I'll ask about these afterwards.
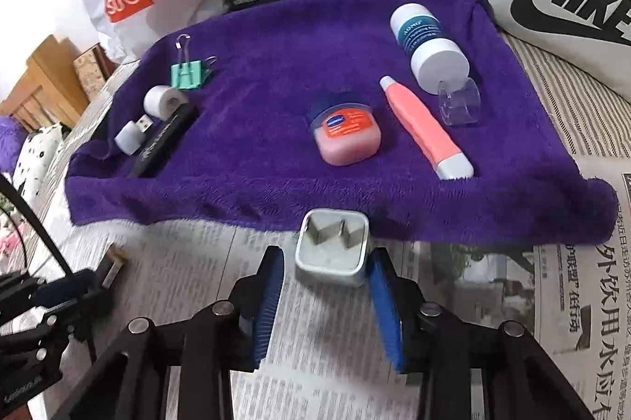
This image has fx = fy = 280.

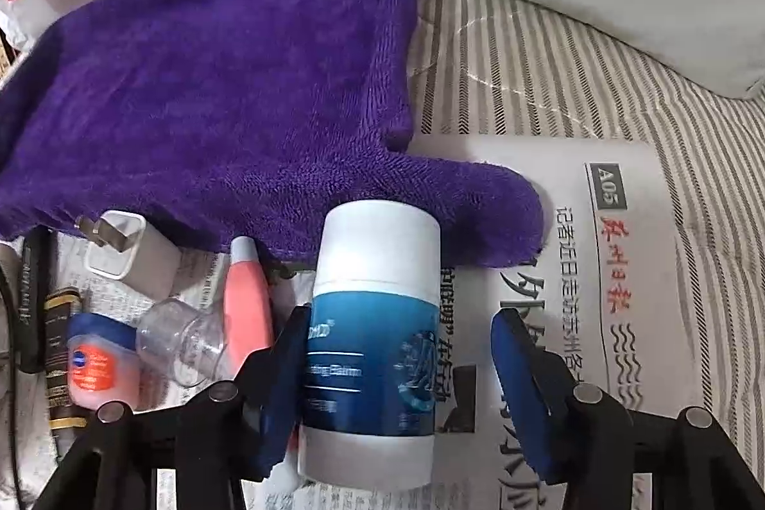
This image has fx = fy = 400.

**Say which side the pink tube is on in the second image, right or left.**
left

